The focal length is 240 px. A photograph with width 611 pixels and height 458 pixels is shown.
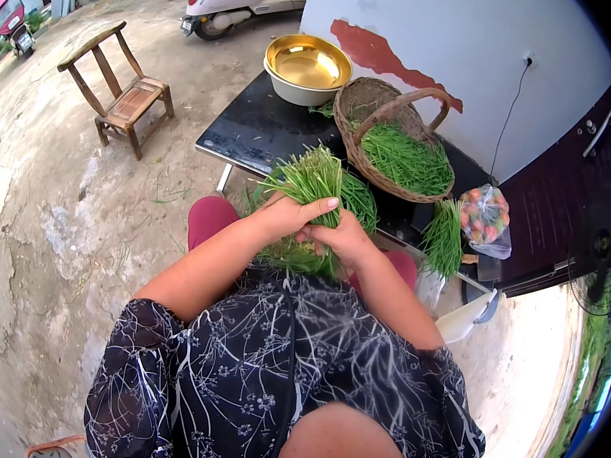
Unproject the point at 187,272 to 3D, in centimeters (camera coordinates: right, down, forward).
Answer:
(-15.3, 5.7, 28.5)

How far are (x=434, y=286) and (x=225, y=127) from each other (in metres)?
1.056

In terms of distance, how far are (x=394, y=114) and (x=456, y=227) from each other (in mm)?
454

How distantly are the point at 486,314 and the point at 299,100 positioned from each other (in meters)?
1.590

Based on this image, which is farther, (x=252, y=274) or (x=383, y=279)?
(x=252, y=274)

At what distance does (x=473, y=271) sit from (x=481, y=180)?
0.642 meters

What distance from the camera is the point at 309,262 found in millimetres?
423

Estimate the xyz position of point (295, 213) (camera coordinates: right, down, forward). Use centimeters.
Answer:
(-1.3, -2.0, 32.2)

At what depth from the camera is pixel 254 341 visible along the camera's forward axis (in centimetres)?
21.3

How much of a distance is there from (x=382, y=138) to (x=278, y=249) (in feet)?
1.991

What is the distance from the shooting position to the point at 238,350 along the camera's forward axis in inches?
7.88

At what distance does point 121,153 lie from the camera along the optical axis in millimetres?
1004

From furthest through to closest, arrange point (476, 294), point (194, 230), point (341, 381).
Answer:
point (476, 294), point (194, 230), point (341, 381)

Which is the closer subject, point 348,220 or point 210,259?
point 210,259

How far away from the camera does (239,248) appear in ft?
0.993

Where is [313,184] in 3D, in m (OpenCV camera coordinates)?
(0.011, -0.060, 0.323)

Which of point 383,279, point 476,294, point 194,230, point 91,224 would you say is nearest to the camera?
point 383,279

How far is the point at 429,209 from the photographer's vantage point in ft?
2.467

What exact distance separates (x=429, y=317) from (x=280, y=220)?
10.77 inches

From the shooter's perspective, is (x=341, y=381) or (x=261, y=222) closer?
(x=341, y=381)

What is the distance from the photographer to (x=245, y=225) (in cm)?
30.9

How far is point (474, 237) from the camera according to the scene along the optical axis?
0.689 m

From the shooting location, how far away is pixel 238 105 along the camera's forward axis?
0.729 meters
